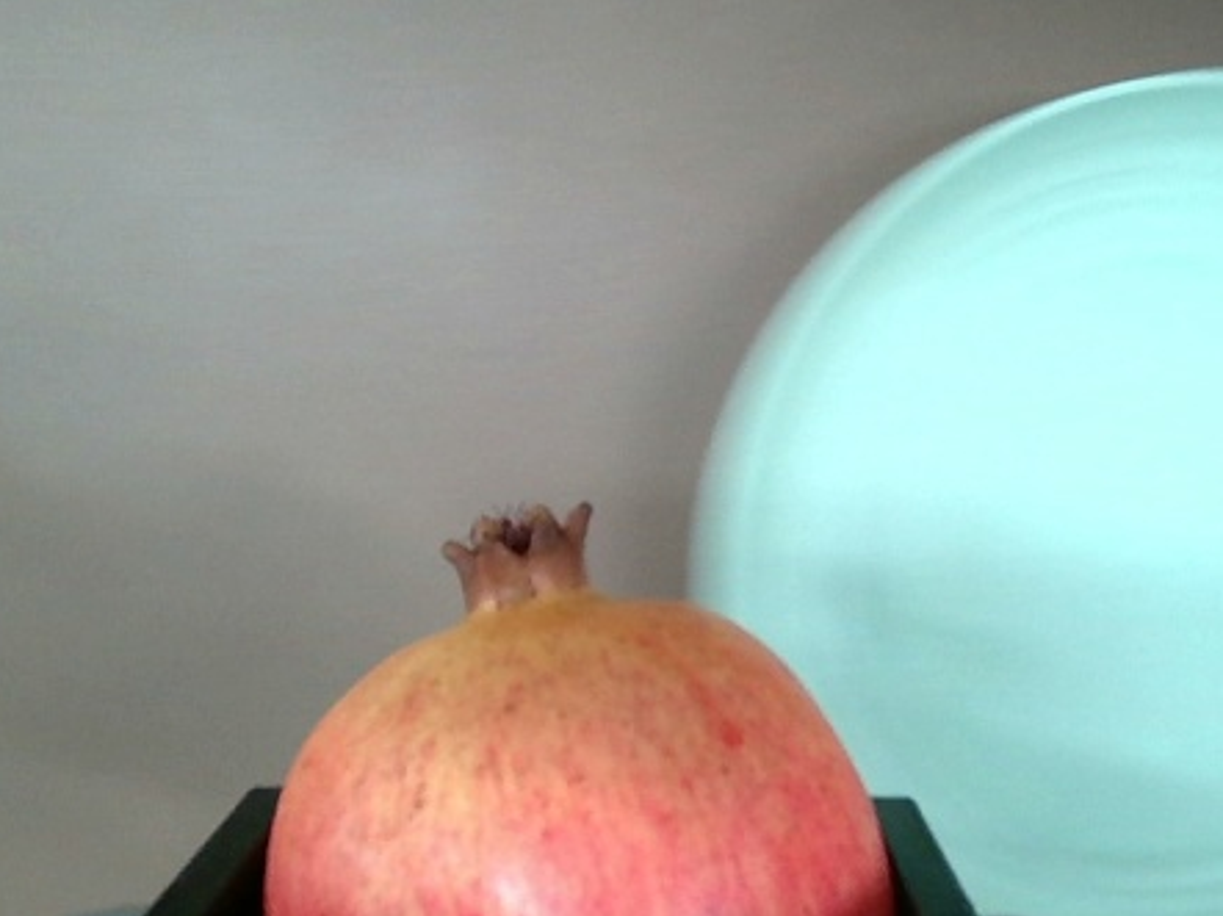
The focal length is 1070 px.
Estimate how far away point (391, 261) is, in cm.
26.8
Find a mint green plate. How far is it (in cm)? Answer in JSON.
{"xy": [1119, 488], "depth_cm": 26.3}
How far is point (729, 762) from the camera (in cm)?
12.2
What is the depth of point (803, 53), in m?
0.262
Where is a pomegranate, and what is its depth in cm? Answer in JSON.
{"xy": [579, 862], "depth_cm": 11.2}
